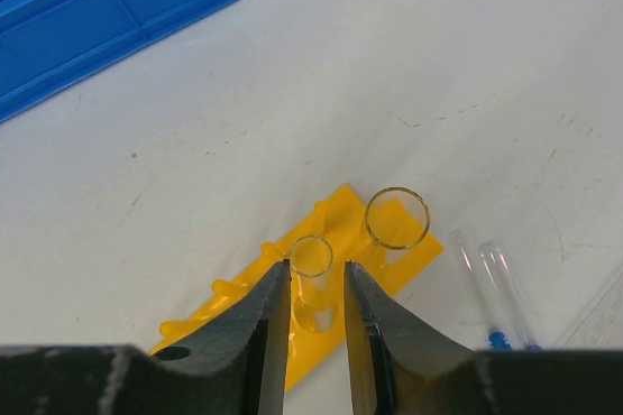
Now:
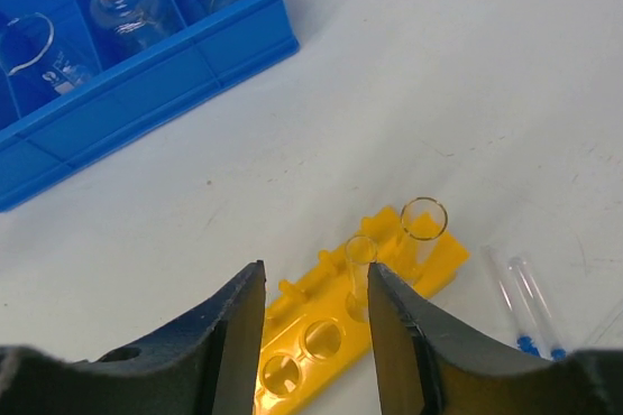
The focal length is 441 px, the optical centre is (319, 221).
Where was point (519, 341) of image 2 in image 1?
[491, 337]
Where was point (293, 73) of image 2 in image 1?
[235, 25]
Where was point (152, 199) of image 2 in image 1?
[63, 174]
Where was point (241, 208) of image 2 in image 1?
[173, 186]
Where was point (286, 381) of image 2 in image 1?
hidden
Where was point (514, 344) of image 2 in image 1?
[484, 341]
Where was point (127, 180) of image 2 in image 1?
[32, 151]
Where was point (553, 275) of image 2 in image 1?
[529, 263]
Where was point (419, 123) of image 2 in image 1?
[381, 88]
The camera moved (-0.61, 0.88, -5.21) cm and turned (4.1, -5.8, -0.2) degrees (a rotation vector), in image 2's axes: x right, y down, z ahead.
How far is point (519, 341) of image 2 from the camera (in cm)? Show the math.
In image 1: (491, 337)
Lens distortion: small
With the camera's turn undone = (491, 337) rotated by (-4.1, 5.8, 0.2) degrees = (549, 379)
Disparity in y = 379 - 341 = 38 px
Pixels from centre = 379 - 221 = 158 px
Depth = (focal length · move down - pixels from centre · move ahead) / disparity = (441 · 0.88 - 158 · (-5.21)) / 38 = (388.08 - (-823.18)) / 38 = 1211.26 / 38 = 31.9 cm
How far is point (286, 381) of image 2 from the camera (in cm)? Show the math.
In image 1: hidden, so can't triangulate
Depth by eye ≈ 25.7 cm
